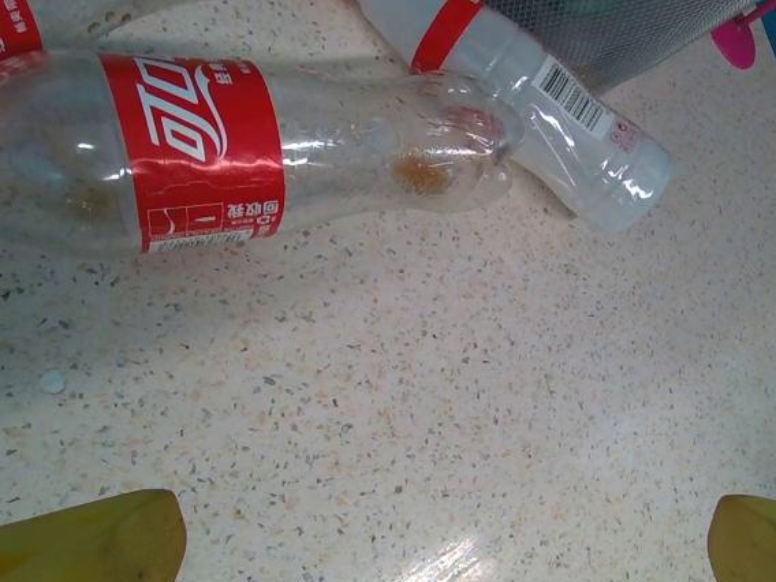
### From the tips of the fingers, how far is it to the red label seen at (191, 150)?
5.1 in

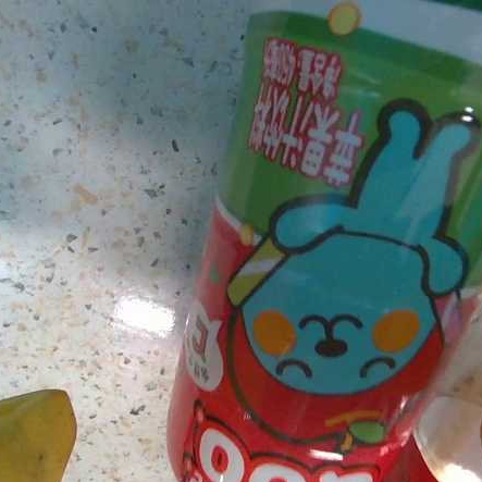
### From the tips of the fingers, how far is it to the red-labelled bottle seen at (314, 328)?
1.2 in

